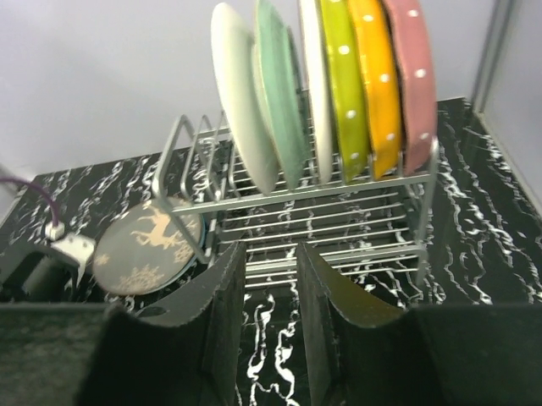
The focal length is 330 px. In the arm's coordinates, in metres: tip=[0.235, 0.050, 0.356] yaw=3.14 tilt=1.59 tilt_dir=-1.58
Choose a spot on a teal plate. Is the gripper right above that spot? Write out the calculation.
Teal plate: at (281, 101)
Going straight down, the gripper lands at: (345, 404)
Offset right in the image ≈ 0.002 m
Offset up in the image ≈ 0.165 m
Image right, in the arm's axes = (cos(yaw), sin(yaw)) = (cos(3.14), sin(3.14)) = (-1.000, 0.002)
Image up, in the arm's axes = (-sin(yaw), cos(yaw)) = (-0.002, -1.000)
Move = offset right × image right + offset up × image up = 0.002 × (-1.000, 0.002) + 0.165 × (-0.002, -1.000) = (-0.002, -0.165) m
Goal = tip + move = (0.235, 0.050) + (-0.002, -0.165) = (0.233, -0.115) m
Distance to move = √((-0.002)² + (-0.165)²) = 0.165 m
Lined up (within 0.02 m)? 0.165 ≥ 0.02, so no
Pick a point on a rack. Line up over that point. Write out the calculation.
Rack: at (366, 224)
Going straight down, the gripper lands at: (345, 404)
Offset right in the image ≈ 0.073 m
Offset up in the image ≈ 0.262 m
Image right, in the arm's axes = (cos(yaw), sin(yaw)) = (cos(3.14), sin(3.14)) = (-1.000, 0.002)
Image up, in the arm's axes = (-sin(yaw), cos(yaw)) = (-0.002, -1.000)
Move = offset right × image right + offset up × image up = 0.073 × (-1.000, 0.002) + 0.262 × (-0.002, -1.000) = (-0.074, -0.262) m
Goal = tip + move = (0.235, 0.050) + (-0.074, -0.262) = (0.161, -0.212) m
Distance to move = √((-0.074)² + (-0.262)²) = 0.272 m
Already lined up (within 0.02 m)? 0.272 ≥ 0.02, so no
